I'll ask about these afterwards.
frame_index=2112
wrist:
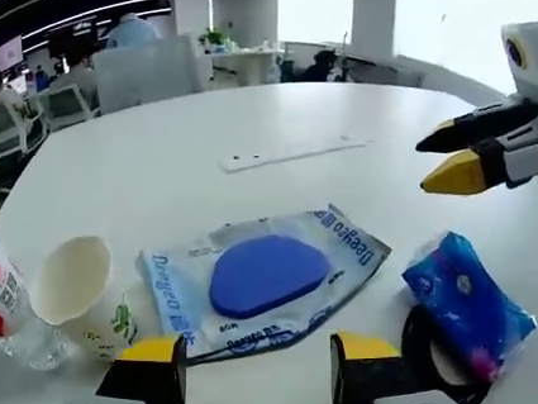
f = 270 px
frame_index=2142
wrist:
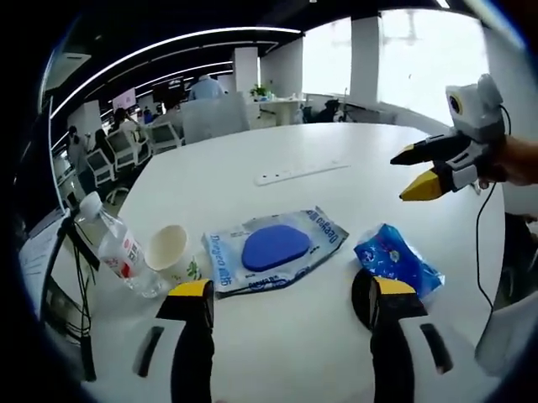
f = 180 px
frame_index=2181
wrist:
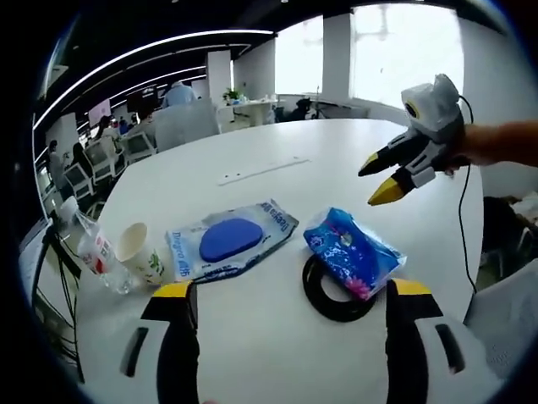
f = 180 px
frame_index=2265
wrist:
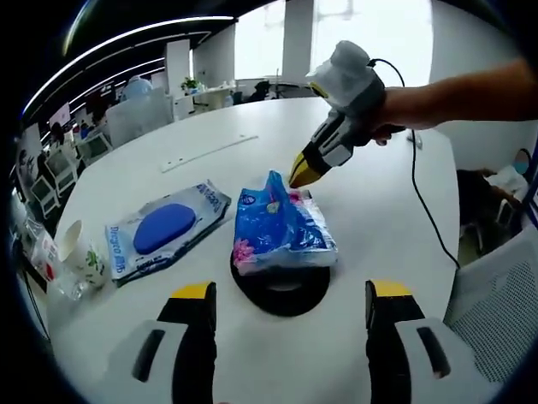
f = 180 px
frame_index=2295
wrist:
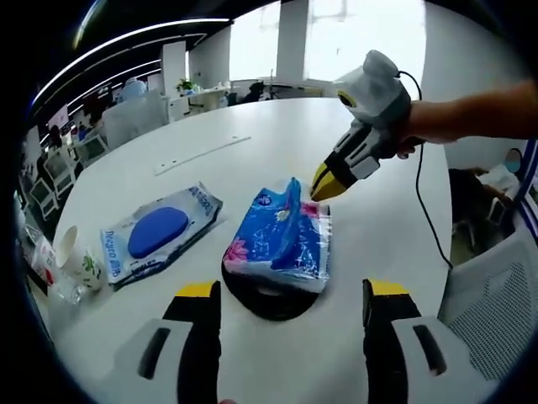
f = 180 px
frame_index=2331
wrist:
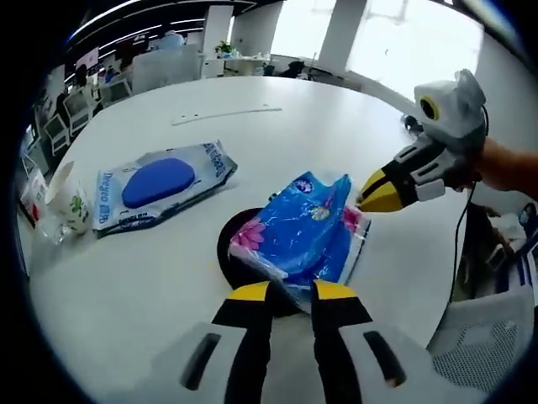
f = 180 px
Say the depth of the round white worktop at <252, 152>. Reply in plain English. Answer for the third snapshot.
Close to 64.1cm.

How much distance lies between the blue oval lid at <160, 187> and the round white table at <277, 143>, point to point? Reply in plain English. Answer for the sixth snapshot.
Looks like 21.3cm.

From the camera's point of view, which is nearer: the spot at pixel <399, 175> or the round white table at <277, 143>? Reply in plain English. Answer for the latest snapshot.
The spot at pixel <399, 175> is closest.

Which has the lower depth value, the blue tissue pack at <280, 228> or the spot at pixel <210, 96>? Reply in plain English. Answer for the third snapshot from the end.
The blue tissue pack at <280, 228> is closer.

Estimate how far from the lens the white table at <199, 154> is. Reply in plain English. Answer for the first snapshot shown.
It's roughly 45.2cm from the lens.

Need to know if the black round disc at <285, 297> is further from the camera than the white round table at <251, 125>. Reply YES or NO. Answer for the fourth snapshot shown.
NO.

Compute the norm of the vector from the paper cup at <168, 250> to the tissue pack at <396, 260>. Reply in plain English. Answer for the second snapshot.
~31.9cm

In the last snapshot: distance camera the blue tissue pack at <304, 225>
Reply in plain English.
15.8cm from the camera.

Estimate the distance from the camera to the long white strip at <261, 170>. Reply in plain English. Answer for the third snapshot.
50.5cm from the camera.

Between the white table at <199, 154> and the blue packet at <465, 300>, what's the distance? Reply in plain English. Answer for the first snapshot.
About 43.5cm apart.

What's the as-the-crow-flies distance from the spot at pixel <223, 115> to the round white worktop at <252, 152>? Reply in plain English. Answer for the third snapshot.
Close to 259.8cm.

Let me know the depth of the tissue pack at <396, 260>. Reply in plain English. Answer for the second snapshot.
About 20.9cm from the camera.

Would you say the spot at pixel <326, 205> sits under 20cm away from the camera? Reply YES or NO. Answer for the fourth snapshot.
NO.

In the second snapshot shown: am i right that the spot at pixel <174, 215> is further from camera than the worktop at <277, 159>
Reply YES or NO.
NO.

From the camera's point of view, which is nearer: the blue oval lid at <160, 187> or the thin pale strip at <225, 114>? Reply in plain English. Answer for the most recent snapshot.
That's the blue oval lid.

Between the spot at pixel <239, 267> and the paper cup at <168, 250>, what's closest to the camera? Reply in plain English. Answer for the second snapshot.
The paper cup at <168, 250>, by the look of it.

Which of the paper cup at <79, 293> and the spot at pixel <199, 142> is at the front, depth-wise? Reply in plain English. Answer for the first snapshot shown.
The paper cup at <79, 293> is nearer.

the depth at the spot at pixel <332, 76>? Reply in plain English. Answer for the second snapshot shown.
It's 275.6cm away.

